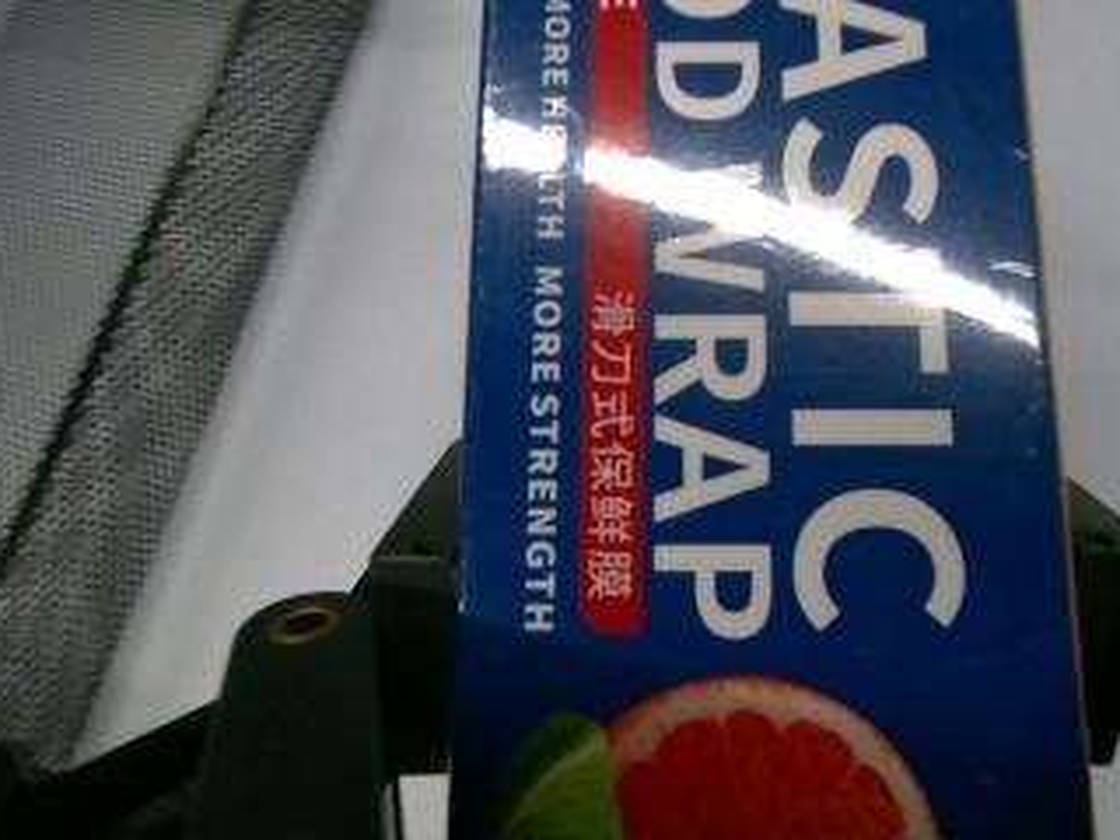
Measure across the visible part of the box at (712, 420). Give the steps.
True span ≈ 4.9 cm
Endpoints: (467, 420), (1051, 420)
Span in the image = 1051 − 467 = 584 px
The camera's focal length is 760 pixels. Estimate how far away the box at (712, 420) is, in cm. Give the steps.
Distance from the camera = focal length × true span / span in the image = 760 × 4.9 / 584 = 6.4 cm
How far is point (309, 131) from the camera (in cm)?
26.1
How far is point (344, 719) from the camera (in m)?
0.057
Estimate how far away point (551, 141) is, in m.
0.069
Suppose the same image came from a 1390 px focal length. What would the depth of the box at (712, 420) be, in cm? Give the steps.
Distance from the camera = focal length × true span / span in the image = 1390 × 4.9 / 584 = 11.7 cm
